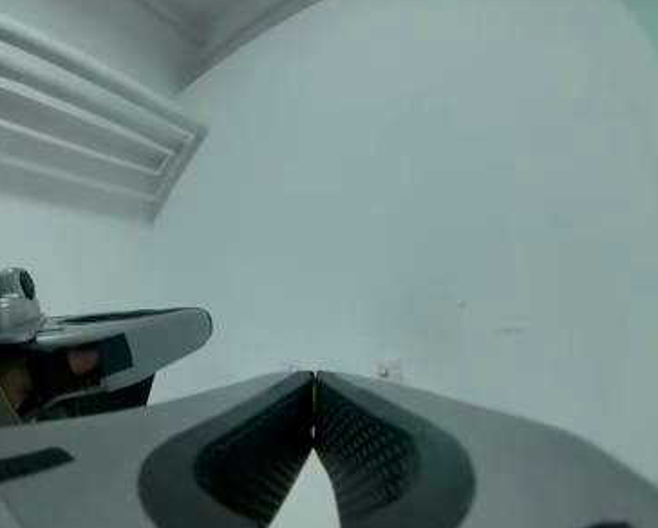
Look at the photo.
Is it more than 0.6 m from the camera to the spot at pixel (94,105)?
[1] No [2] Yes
2
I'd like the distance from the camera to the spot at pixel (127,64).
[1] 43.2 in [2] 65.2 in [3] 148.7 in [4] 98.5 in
1
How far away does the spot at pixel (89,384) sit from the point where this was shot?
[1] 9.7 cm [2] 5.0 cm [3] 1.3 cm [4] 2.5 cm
1
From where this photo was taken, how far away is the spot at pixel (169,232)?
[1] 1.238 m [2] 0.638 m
1
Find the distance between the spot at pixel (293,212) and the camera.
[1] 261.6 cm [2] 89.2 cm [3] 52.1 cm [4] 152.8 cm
2
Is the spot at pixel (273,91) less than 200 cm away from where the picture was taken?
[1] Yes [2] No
1
